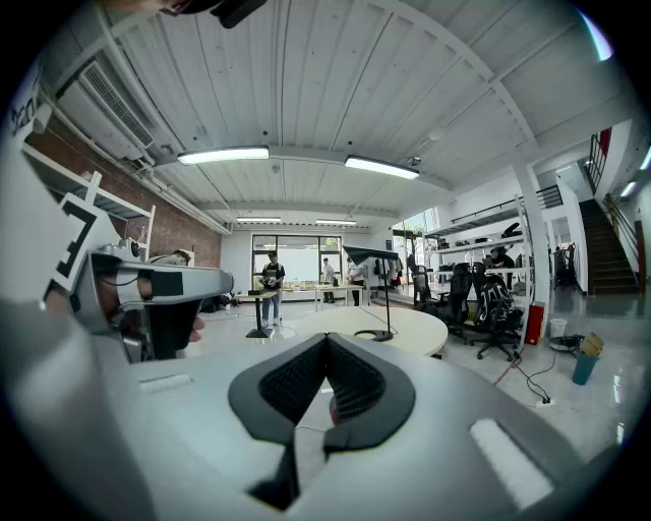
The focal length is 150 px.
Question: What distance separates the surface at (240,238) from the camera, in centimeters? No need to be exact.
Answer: 432 cm

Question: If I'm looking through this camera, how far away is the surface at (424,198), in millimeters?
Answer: 2921 mm

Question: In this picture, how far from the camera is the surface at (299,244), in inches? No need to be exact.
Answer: 178 in

